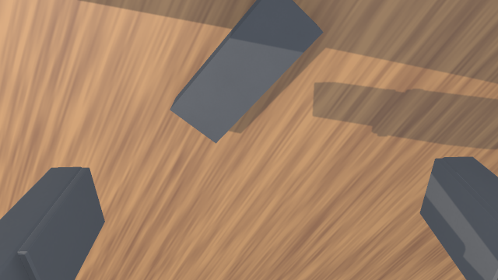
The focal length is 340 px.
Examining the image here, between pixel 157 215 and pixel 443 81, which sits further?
pixel 157 215

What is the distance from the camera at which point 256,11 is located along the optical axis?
17.5 centimetres

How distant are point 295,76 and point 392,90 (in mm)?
64

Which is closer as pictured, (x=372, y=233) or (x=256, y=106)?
(x=256, y=106)

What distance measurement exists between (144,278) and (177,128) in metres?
0.16

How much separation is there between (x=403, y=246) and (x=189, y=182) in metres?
0.19

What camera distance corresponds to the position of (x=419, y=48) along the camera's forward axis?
20.4 centimetres

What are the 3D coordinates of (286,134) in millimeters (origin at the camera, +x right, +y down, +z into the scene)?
(26, -4, 234)

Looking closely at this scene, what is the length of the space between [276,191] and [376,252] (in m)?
0.11

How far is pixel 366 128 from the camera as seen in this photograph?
9.11 inches

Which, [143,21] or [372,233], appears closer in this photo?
[143,21]

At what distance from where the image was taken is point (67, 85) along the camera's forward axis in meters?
0.22

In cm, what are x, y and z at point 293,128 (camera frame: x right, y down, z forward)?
(3.0, -0.8, 23.2)

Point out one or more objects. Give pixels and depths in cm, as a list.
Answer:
- block (245, 66): 19.0 cm

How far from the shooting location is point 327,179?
25.3 cm

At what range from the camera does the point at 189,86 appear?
19.6cm

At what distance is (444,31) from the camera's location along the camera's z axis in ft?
0.65

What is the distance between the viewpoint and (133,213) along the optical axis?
270 mm
